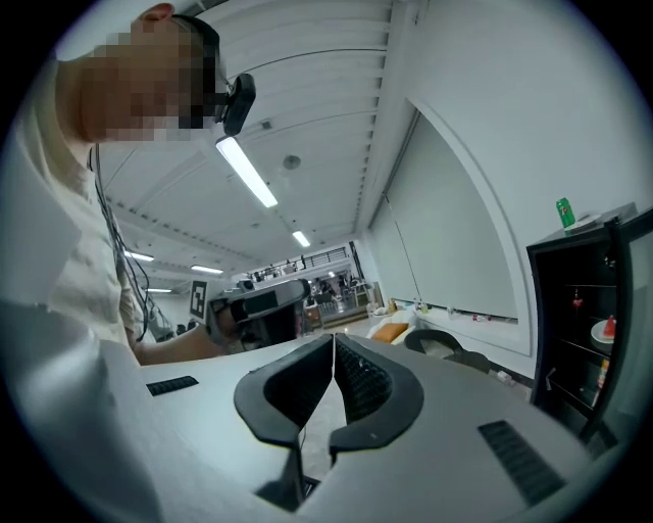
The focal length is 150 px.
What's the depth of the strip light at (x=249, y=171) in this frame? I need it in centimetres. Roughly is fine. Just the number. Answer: 138
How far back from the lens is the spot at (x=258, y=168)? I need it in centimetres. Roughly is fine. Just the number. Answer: 175
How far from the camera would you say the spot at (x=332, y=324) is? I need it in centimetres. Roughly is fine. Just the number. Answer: 453
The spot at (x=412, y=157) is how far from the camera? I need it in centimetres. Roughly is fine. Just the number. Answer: 153
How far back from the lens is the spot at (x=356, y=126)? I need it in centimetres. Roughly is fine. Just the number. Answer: 153
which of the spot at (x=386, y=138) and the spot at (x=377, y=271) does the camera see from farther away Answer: spot at (x=377, y=271)
